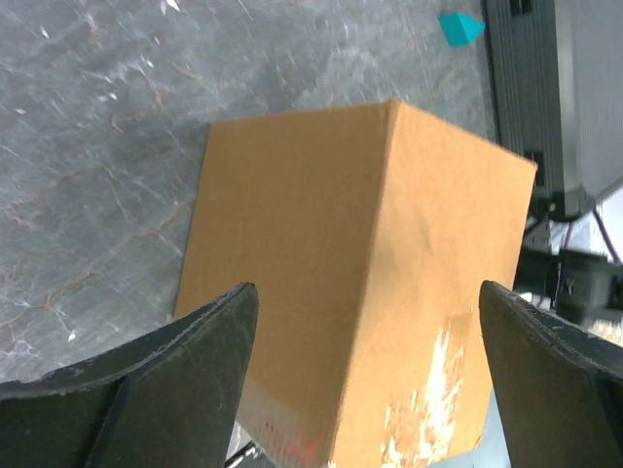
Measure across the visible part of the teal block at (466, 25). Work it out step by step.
Physical size ≈ 3.8 cm
Edges: (444, 33), (480, 21)
Size in the image = sqrt((480 - 444)^2 + (33 - 21)^2) = 38 px
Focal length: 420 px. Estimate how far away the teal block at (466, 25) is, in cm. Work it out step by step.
Depth = focal length * physical size / size in the image = 420 * 3.8 / 38 = 42.0 cm
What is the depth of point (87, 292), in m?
0.27
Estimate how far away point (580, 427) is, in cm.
7.5
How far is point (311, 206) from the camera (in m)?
0.19
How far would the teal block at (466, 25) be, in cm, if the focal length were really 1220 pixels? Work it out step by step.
Depth = focal length * physical size / size in the image = 1220 * 3.8 / 38 = 122.0 cm
